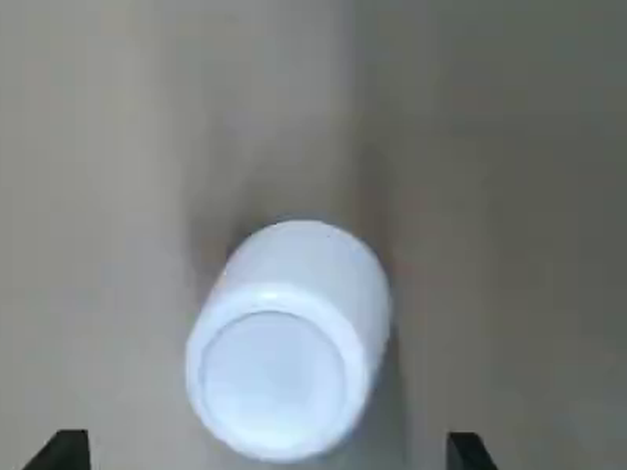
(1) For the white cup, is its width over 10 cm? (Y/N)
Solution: N
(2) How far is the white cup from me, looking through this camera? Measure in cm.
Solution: Depth: 18.0 cm.
